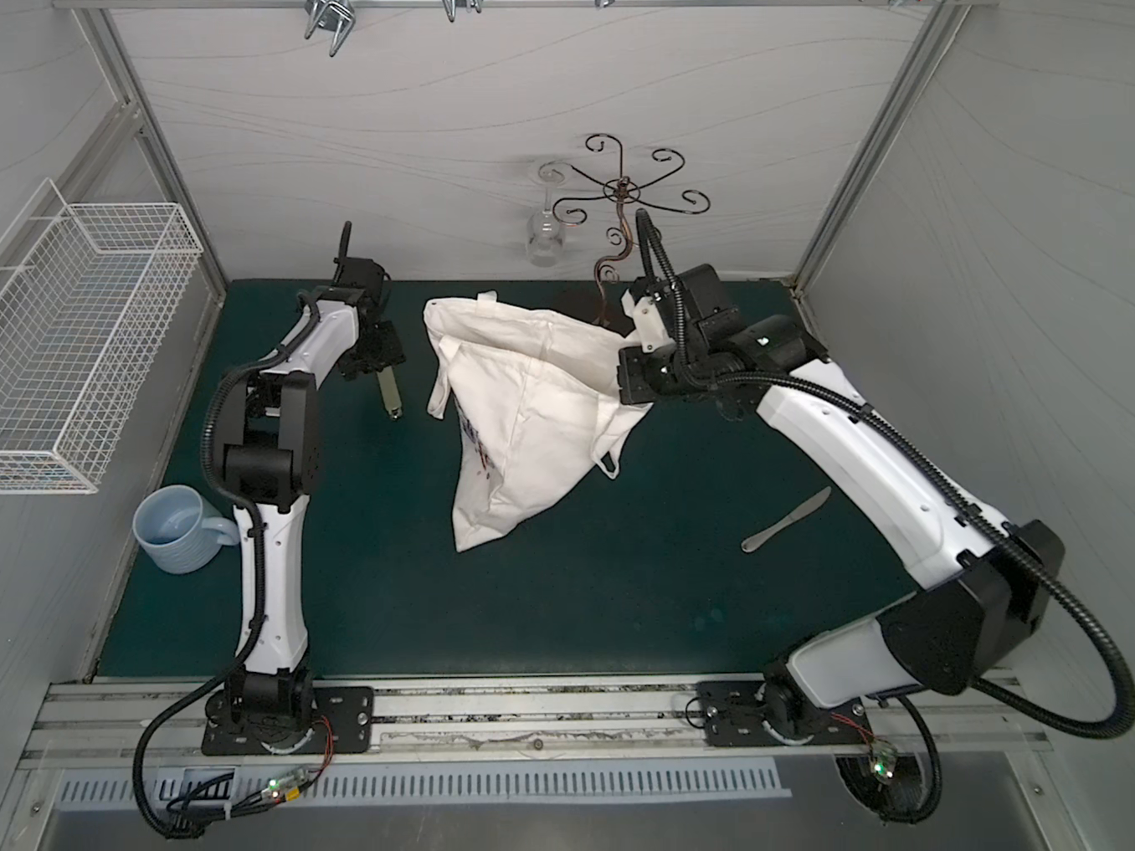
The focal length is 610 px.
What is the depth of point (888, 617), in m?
0.48
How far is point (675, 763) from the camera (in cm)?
72.9
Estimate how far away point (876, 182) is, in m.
1.05
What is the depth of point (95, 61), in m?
0.89
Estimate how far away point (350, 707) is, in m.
0.76
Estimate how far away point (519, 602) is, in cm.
84.5
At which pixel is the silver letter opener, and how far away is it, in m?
(747, 545), 0.898 m
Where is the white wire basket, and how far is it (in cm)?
(23, 385), 69.0 cm
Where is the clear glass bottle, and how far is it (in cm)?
(546, 245), 102.7 cm
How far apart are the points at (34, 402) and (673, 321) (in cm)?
69.7
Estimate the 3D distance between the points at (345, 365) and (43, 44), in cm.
57.0
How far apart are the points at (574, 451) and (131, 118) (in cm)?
84.0
